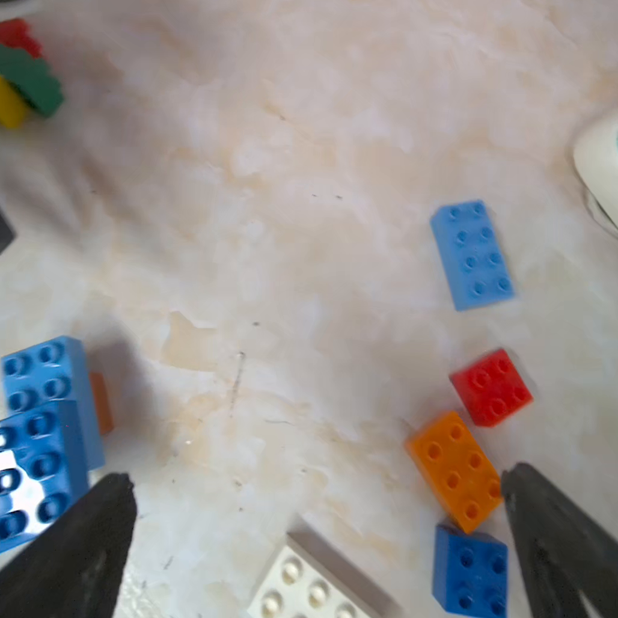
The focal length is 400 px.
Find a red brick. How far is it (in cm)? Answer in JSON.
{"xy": [490, 386], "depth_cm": 24.0}
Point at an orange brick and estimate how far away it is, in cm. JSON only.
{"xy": [456, 469], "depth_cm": 22.2}
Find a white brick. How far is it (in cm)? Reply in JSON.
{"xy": [315, 600], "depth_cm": 19.8}
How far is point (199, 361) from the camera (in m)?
0.248
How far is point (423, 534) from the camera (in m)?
0.229
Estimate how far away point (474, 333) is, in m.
0.269
